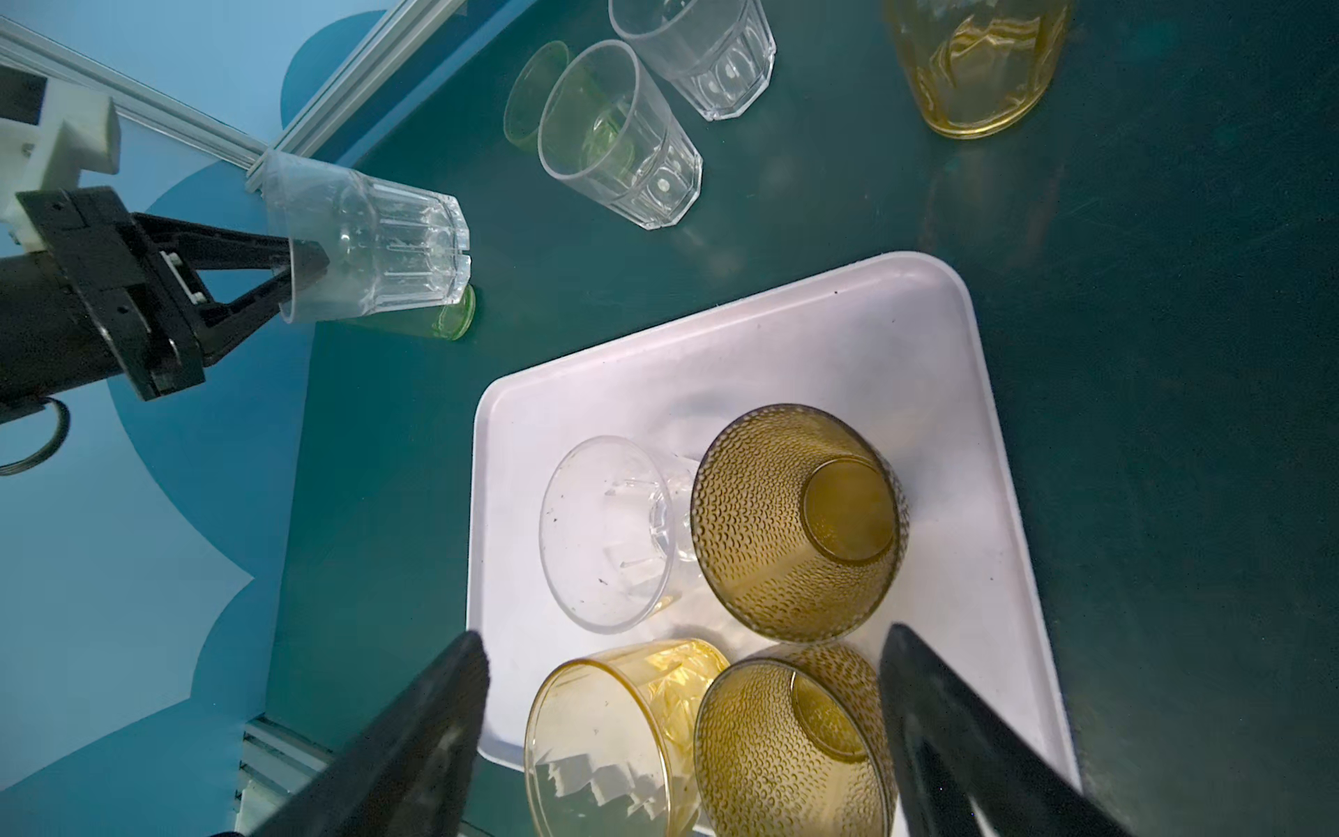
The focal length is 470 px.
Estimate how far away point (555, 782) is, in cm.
22.5
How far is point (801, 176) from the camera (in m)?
0.300
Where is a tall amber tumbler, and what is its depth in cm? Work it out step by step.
Position in the image: (978, 50)
Edge pixels: (904, 69), (1054, 69)
Apparent size = 1054 − 904 = 150 px
True size ≈ 6.6 cm
Depth = focal length × true size / apparent size = 470 × 6.6 / 150 = 20.7 cm
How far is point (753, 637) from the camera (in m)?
0.266
